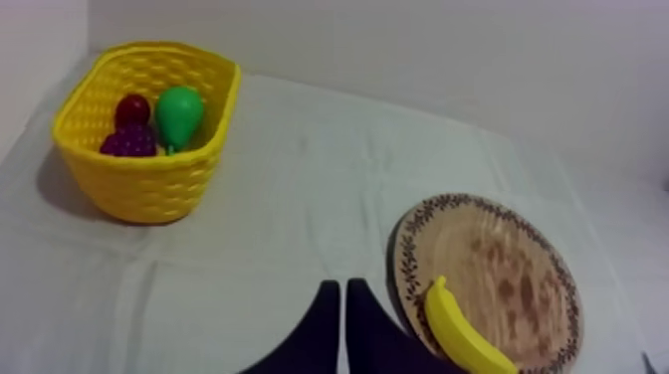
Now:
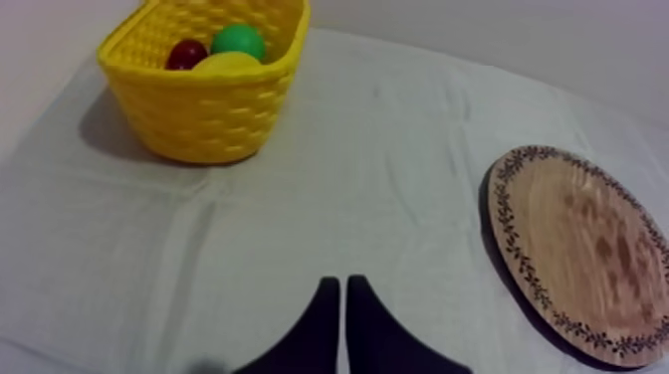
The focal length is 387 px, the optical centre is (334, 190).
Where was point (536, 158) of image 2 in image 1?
[447, 207]
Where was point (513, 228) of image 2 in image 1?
[415, 277]
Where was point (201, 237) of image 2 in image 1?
[149, 291]
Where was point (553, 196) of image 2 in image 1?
[459, 243]
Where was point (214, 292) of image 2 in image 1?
[162, 340]
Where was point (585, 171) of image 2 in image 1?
[497, 216]
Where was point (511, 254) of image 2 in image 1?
[410, 301]
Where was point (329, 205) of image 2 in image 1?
[253, 261]
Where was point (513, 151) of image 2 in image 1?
[424, 202]
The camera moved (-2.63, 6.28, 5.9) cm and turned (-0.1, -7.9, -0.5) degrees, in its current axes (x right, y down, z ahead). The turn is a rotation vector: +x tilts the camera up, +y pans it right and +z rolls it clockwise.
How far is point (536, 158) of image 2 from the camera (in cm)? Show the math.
Same point in image 1: (447, 207)
Lens distortion: too large to triangulate
Depth by eye ≈ 43.2 cm
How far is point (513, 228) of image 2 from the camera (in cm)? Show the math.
Same point in image 1: (415, 277)
Lens distortion: too large to triangulate
Depth by eye ≈ 35.1 cm
